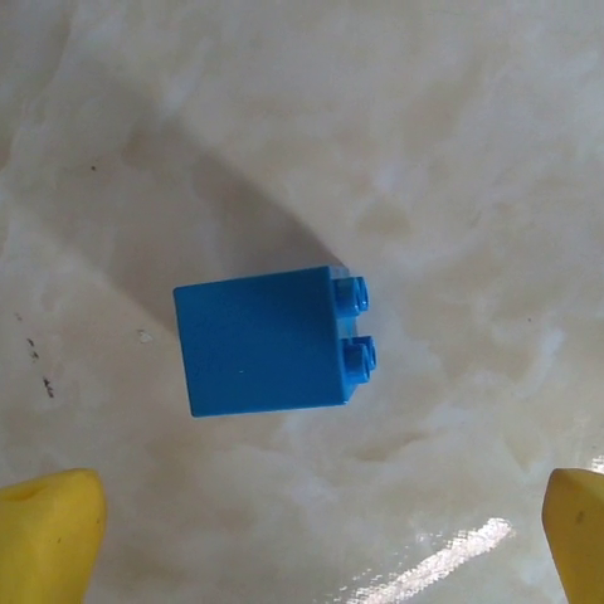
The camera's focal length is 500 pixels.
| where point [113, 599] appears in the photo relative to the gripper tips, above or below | Below |
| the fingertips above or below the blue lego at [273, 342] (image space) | Below |
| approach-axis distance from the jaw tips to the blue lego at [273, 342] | 1.2 inches |
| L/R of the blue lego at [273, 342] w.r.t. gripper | Left |
